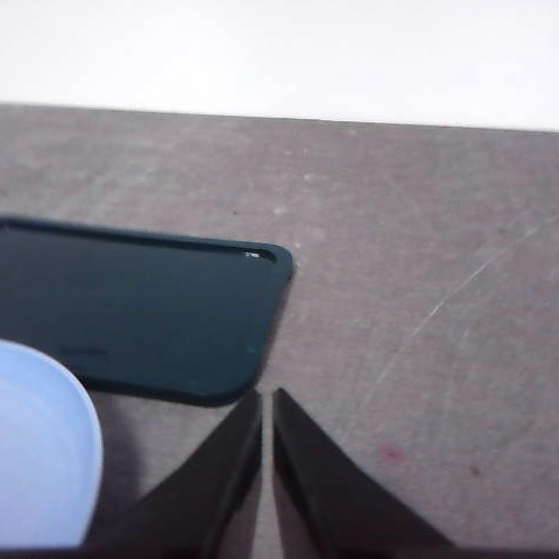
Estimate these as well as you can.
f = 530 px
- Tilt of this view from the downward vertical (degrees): 57
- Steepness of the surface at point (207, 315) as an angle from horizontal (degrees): 1
